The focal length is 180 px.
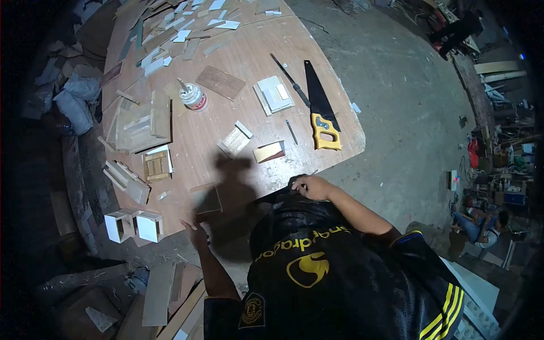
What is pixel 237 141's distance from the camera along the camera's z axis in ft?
2.098

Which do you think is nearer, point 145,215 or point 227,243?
point 145,215

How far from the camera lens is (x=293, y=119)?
655 mm

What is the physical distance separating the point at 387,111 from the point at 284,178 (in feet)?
5.064

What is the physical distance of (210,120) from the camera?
0.627m

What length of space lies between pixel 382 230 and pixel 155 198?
2.795 ft

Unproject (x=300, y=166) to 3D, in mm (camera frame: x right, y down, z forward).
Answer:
(71, -38, 667)

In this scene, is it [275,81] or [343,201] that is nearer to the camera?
[343,201]

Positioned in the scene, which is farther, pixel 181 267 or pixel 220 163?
pixel 181 267

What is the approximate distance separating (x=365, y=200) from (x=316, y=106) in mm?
1235

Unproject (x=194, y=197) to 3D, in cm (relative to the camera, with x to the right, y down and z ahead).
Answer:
(-34.6, 8.5, 62.7)

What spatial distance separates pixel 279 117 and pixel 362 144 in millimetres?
371

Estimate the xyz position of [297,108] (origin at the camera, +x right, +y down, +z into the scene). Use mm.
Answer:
(62, -269, 655)

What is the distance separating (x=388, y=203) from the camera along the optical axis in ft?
5.232

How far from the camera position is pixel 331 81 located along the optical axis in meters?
0.652

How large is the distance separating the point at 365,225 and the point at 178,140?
28.69 inches

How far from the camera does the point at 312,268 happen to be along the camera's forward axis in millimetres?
266

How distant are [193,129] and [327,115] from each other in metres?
0.536

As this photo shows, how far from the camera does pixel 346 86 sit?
1.442 m

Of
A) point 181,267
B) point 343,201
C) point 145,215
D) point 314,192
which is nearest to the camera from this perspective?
point 343,201

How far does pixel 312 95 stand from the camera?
0.644m

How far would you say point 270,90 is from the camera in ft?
1.920

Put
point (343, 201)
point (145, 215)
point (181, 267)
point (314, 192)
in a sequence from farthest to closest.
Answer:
point (181, 267), point (145, 215), point (314, 192), point (343, 201)
